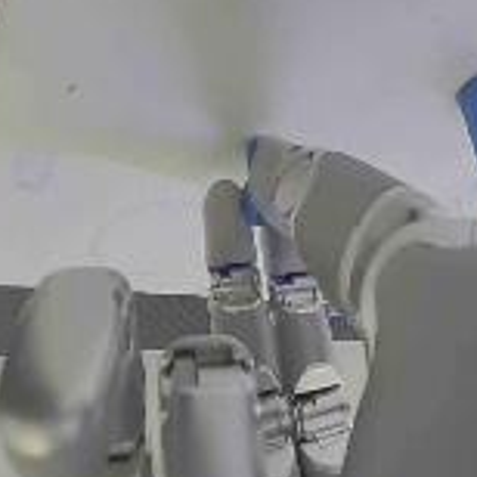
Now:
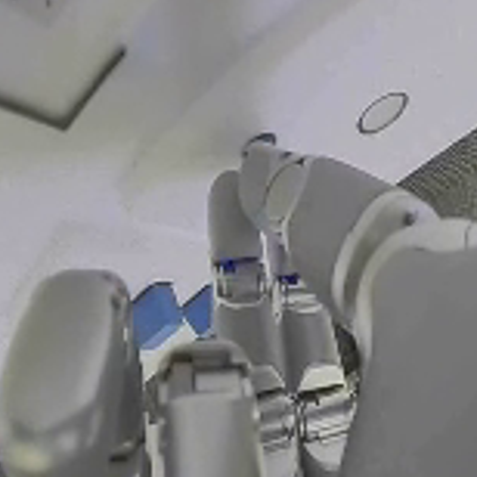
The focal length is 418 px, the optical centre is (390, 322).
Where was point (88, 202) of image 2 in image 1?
out of view
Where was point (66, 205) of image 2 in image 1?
out of view
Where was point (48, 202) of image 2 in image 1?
out of view
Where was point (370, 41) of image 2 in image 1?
out of view
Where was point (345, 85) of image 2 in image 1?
out of view
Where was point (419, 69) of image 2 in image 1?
out of view
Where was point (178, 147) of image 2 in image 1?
out of view
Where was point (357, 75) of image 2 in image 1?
out of view
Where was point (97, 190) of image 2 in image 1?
out of view
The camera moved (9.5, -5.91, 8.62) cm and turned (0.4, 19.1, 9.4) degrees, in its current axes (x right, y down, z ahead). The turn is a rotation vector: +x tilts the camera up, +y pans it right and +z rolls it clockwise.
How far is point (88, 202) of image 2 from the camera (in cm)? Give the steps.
In image 1: out of view, so can't triangulate
Depth ~ 10.1 cm
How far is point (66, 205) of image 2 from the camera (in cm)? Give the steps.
In image 1: out of view, so can't triangulate
Depth ~ 9.5 cm
